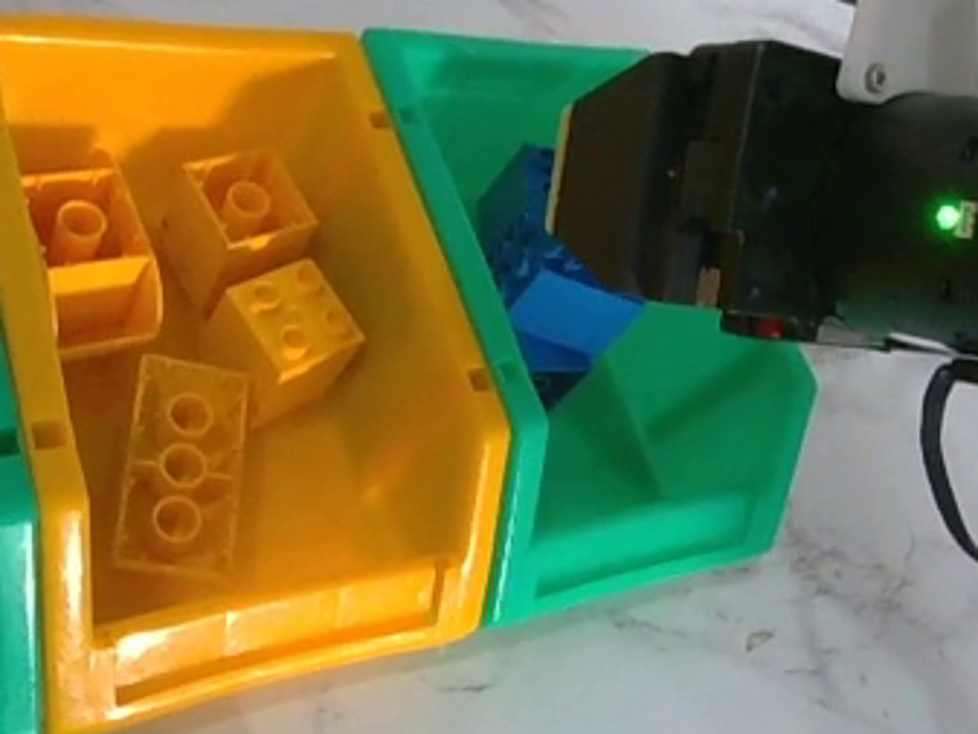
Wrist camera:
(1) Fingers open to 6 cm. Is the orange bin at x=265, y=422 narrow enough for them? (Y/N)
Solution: N
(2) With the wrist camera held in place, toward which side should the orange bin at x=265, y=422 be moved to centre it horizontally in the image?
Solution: right
